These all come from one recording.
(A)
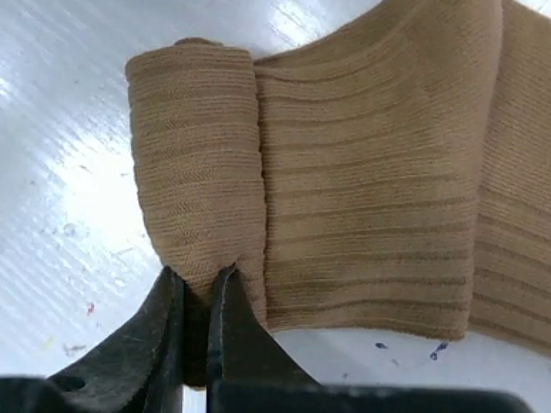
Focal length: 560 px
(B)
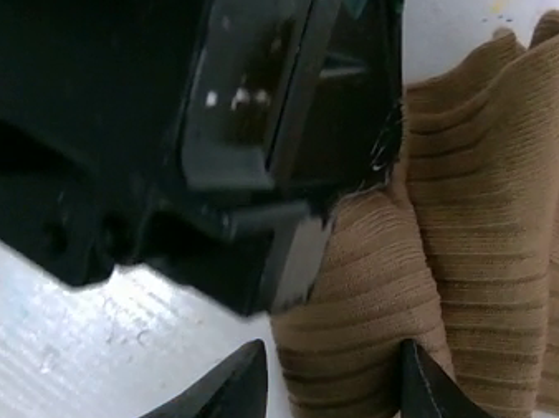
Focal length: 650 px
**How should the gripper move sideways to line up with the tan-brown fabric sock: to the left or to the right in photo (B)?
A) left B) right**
B) right

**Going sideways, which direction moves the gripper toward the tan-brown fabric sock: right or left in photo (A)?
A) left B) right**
B) right

